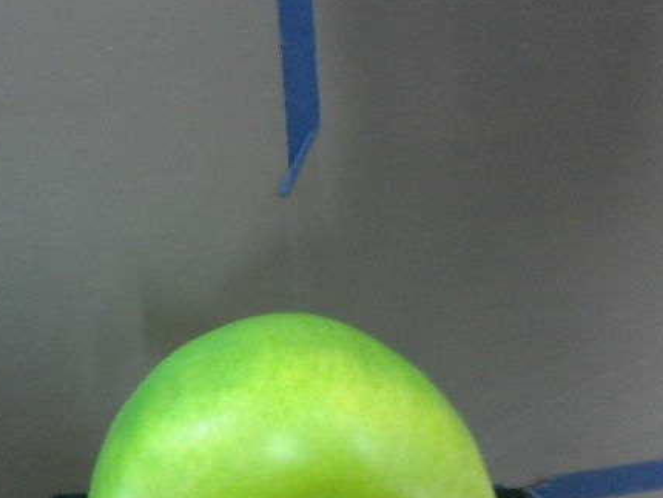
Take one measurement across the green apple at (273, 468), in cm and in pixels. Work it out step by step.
Physical span ≈ 7.5 cm
Edges: (96, 468), (484, 468)
Span in the image = 484 − 96 = 388 px
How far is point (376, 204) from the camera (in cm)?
20.4
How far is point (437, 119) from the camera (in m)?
0.204
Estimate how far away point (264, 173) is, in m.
0.199
